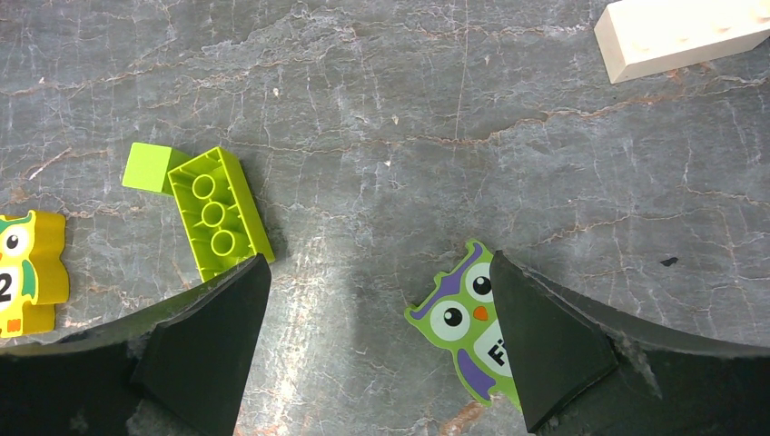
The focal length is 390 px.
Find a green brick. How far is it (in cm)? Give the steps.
Position in the image: (153, 159)
Edges: (151, 192), (161, 146)
Span in the image = √((161 − 151)² + (192 − 146)²) = 47 px
Real span ≈ 2.5 cm
Depth = focal length × real span ÷ span in the image = 390 × 2.5 ÷ 47 = 20.7 cm
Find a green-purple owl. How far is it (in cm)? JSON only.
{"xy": [456, 317], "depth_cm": 17.2}
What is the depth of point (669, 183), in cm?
18.2
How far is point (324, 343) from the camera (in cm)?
19.9
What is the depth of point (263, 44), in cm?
23.2
